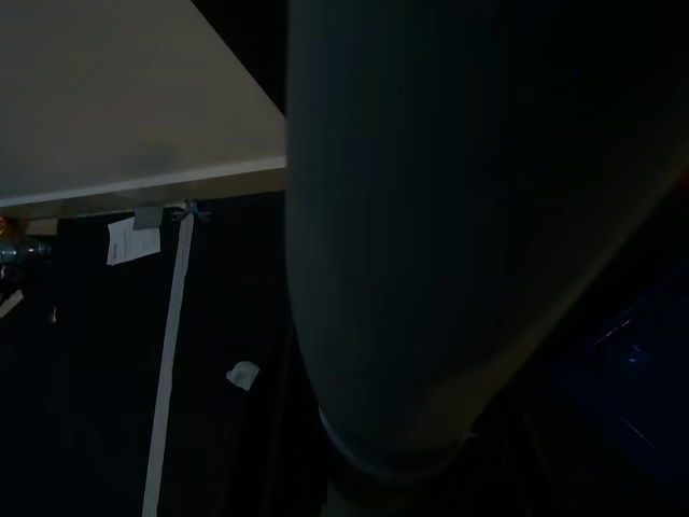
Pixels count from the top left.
Please tell me the depth of the spot at pixel x=378, y=285 as seen from the camera.
(a) 0.054 m
(b) 0.028 m
(c) 0.014 m
Answer:
a
Tell me if the spot at pixel x=165, y=242 is beyond 2.1 m from the camera.
(a) No
(b) Yes
Answer:
a
Tell me which of the spot at pixel x=649, y=115 and the spot at pixel x=643, y=297 is more distant from the lens.
(a) the spot at pixel x=649, y=115
(b) the spot at pixel x=643, y=297
Answer:
b
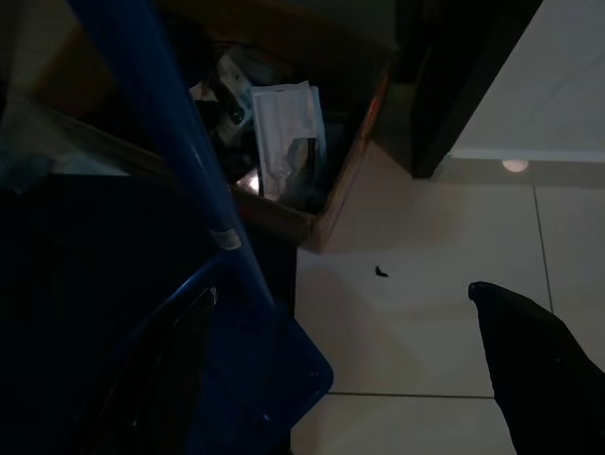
Please tell me the depth of the spot at pixel x=231, y=413 as seen from the camera.
(a) 0.619 m
(b) 0.974 m
Answer:
a
Tell me if the spot at pixel x=81, y=156 is beyond 1 m from the camera.
(a) No
(b) Yes
Answer:
a
Tell me which of the spot at pixel x=279, y=267 and the spot at pixel x=19, y=83 is more distant from the lens.
(a) the spot at pixel x=279, y=267
(b) the spot at pixel x=19, y=83
Answer:
b
